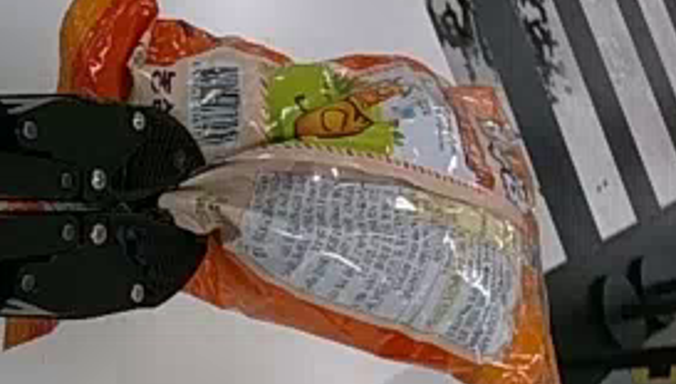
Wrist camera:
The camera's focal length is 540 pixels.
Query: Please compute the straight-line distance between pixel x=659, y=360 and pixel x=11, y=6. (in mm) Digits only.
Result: 1397
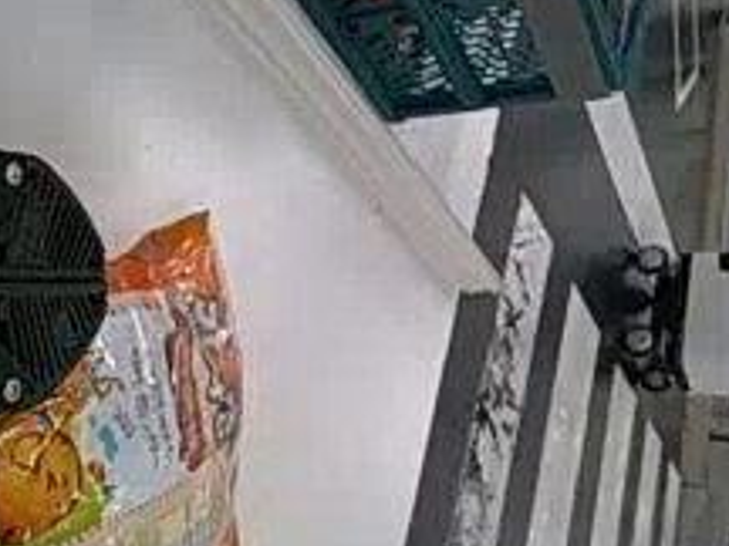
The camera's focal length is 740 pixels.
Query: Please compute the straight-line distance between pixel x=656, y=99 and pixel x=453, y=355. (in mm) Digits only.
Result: 3400
